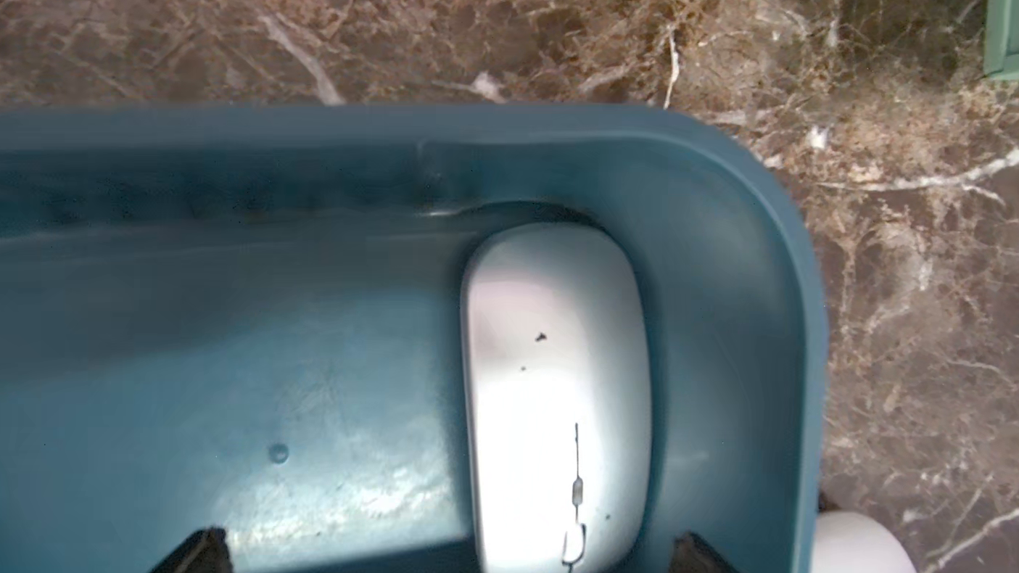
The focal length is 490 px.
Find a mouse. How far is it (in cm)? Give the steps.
Location: (554, 404)
Edge pixels: (467, 413), (651, 400)
Apparent span = √((651 - 467)² + (413 - 400)²) = 184 px
Real span ≈ 5.5 cm
Depth = focal length × real span / apparent span = 490 × 5.5 / 184 = 14.6 cm
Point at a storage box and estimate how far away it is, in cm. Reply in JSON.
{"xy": [742, 209], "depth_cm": 9.8}
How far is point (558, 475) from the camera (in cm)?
13.7
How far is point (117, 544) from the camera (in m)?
0.137
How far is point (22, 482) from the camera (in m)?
0.129
